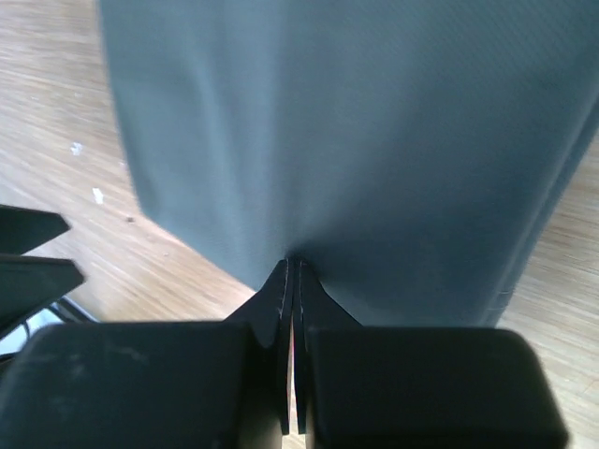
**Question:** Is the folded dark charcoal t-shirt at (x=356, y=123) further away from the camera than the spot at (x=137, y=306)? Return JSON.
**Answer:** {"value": false}

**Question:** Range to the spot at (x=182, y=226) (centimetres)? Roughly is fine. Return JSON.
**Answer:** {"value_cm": 21}

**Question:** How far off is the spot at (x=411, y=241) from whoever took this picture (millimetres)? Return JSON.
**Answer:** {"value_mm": 132}

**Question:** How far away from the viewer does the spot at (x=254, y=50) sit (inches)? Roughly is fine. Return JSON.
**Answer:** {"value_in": 5}

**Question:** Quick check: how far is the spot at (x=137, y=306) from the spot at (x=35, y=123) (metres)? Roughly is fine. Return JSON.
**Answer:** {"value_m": 0.20}

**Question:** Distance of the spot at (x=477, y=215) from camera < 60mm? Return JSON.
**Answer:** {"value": false}

